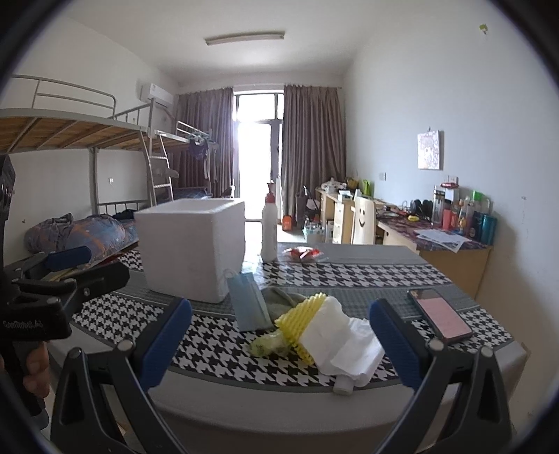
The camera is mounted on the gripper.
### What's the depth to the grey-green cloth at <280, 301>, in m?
Depth: 0.319 m.

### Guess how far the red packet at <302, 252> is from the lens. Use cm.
Roughly 53.9 cm.

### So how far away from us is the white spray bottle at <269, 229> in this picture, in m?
It's 0.508 m away.

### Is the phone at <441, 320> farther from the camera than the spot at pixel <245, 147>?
nope

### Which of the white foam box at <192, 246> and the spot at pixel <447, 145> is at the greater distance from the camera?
The spot at pixel <447, 145> is more distant.

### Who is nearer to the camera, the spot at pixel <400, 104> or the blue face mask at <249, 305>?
The blue face mask at <249, 305> is closer.

